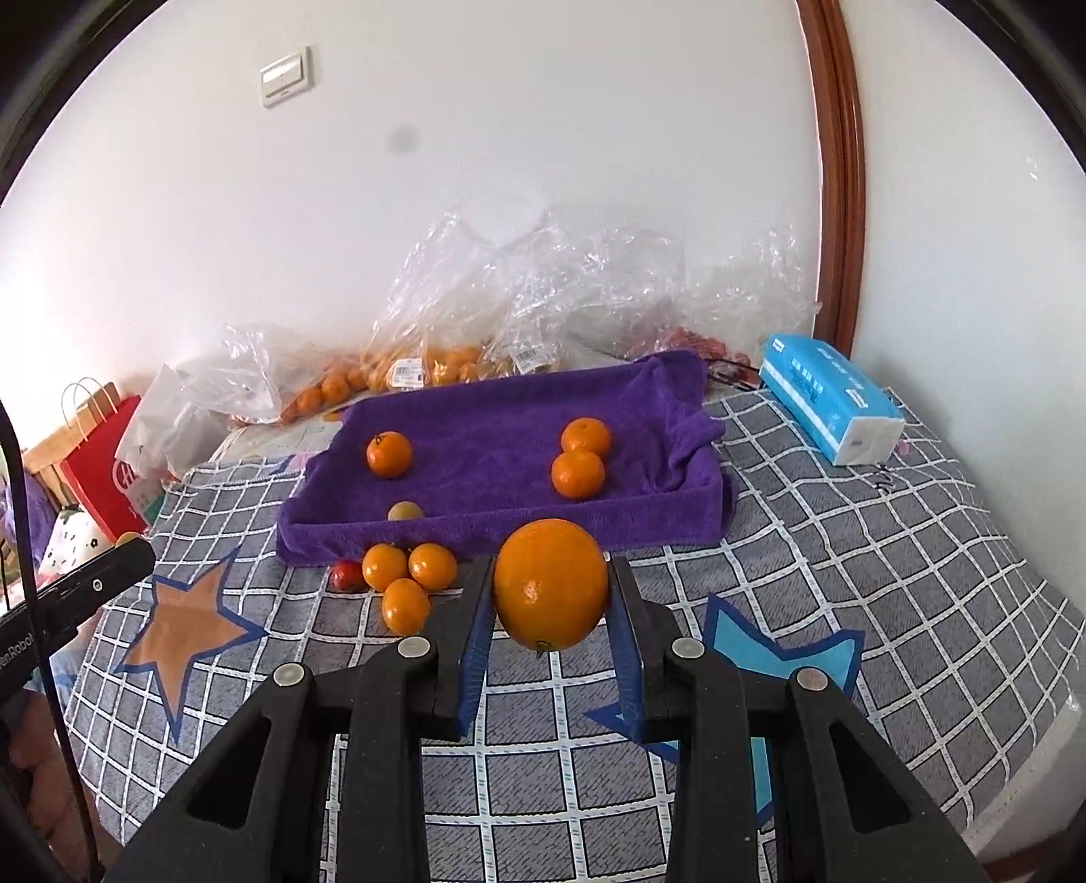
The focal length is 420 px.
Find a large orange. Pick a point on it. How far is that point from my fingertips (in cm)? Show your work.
Where the fingertips would meet: pixel (555, 578), depth ≈ 12.9 cm
Large orange: pixel (548, 568), depth ≈ 9.8 cm
Forward = object depth − fingertip depth = 9.8 − 12.9 = -3.1 cm
Right of the fingertips ≈ -0.2 cm
Down from the fingertips ≈ -1.1 cm
Straight-line distance = √(forward² + right² + down²) = √((-3.1)² + (-0.2)² + (-1.1)²) = 3.3 cm
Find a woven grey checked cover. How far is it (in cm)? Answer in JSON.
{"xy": [899, 553], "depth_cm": 22.7}
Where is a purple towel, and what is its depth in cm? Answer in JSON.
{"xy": [484, 443], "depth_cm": 39.6}
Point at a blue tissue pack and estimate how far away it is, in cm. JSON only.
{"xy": [846, 415], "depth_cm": 28.5}
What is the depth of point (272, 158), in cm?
38.4
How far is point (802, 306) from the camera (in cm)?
44.6
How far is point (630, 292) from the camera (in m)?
0.41
